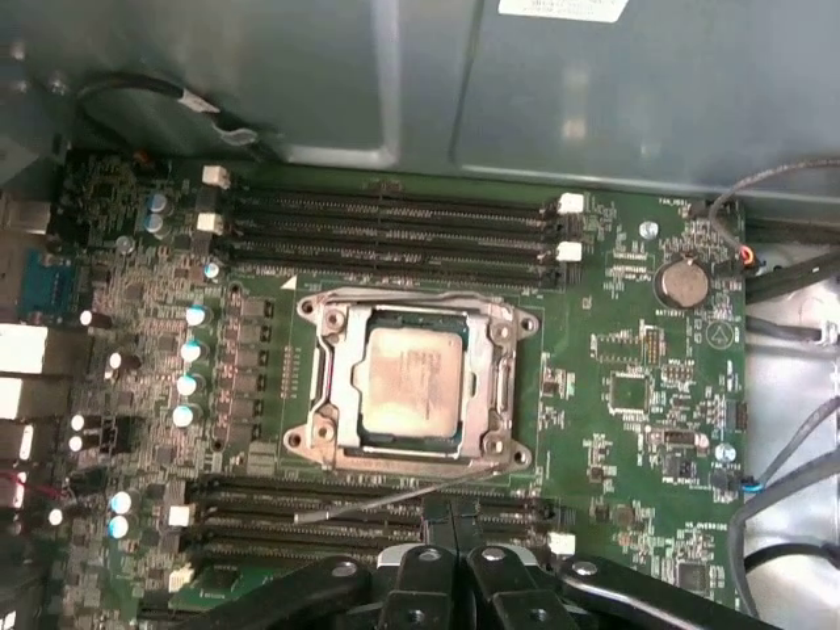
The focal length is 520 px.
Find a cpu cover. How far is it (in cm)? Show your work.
Position in the image: (491, 374)
Opposite edges: (312, 377), (514, 389)
Apparent size = √((514 - 312)² + (389 - 377)²) = 202 px
True size ≈ 8.3 cm
Depth = focal length × true size / apparent size = 520 × 8.3 / 202 = 21.4 cm
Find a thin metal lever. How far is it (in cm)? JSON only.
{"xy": [393, 500], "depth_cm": 21.2}
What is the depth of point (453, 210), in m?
0.226
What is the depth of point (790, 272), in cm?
23.7
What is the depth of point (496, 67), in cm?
15.3
